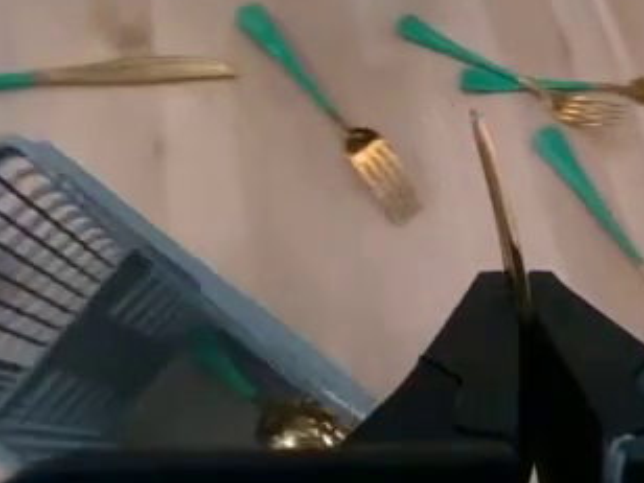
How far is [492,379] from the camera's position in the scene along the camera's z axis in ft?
0.230

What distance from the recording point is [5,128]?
0.483 meters

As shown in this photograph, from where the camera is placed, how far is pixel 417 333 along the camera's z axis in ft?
1.342

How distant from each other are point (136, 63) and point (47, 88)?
0.060 m

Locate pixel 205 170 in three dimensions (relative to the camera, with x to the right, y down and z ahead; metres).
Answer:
(-0.072, -0.046, 0.459)

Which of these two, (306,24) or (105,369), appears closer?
(105,369)

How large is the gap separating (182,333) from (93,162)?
13.9cm

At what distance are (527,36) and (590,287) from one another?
18.9 cm

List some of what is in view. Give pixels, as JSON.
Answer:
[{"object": "knife", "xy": [500, 214]}]

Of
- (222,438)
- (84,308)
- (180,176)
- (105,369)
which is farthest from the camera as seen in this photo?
(180,176)

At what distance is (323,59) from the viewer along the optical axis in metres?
0.478

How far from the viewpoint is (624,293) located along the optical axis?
40.2cm

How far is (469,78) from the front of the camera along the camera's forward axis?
1.508ft

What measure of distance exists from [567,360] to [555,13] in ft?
1.523

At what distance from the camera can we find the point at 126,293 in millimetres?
324

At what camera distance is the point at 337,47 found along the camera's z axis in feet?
1.577

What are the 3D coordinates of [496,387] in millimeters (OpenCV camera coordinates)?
(18, 15, 68)

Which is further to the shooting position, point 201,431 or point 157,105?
point 157,105
